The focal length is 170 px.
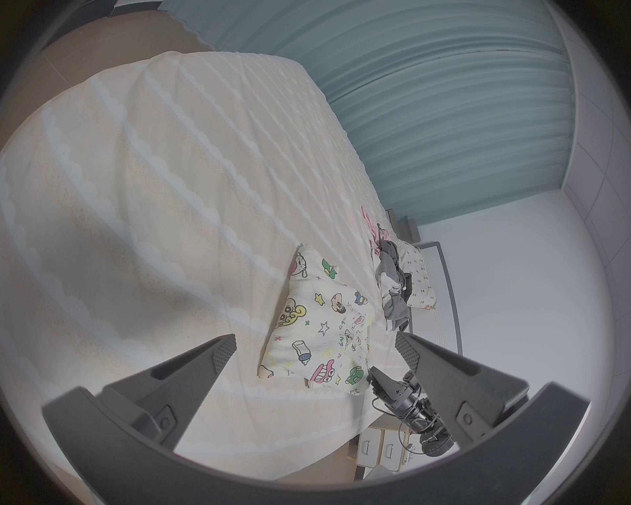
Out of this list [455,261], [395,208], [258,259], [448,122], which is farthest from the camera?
[395,208]

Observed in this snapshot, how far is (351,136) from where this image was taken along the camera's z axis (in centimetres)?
119.5

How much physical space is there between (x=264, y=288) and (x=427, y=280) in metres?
1.71

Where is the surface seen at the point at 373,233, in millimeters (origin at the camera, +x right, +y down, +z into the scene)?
(290, -96, 808)

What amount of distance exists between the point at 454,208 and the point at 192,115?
2329mm

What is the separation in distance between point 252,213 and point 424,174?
174.3 centimetres

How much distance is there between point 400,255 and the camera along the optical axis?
1504 millimetres

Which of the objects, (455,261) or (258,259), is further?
(455,261)

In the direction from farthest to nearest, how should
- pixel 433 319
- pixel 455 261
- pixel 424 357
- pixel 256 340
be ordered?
pixel 455 261, pixel 433 319, pixel 256 340, pixel 424 357

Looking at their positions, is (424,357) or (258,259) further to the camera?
(258,259)

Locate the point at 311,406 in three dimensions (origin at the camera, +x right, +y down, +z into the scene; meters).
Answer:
(-0.004, 0.251, 0.220)

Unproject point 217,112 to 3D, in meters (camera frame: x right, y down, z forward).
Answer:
(-0.153, -0.220, 0.198)

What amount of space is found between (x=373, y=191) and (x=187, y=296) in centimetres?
131.8

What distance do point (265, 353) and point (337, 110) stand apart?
146.8 cm

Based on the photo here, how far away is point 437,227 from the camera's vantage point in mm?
1780

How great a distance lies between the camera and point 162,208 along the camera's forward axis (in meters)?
0.13

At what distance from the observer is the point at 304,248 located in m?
0.29

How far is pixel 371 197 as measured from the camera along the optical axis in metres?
1.05

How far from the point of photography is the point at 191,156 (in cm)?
16.1

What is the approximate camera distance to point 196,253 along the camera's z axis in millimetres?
154

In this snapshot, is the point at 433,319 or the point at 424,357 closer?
the point at 424,357

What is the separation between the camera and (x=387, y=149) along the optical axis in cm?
123.4

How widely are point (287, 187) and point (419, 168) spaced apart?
1.58 metres
